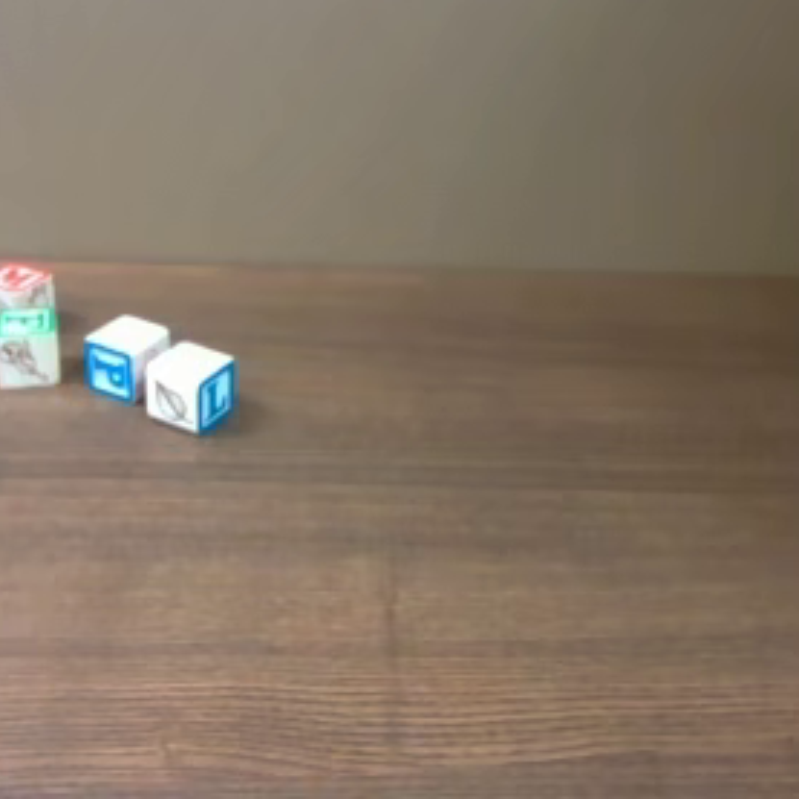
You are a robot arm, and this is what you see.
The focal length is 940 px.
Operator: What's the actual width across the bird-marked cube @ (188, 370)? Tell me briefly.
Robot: Looks like 4.1 cm.
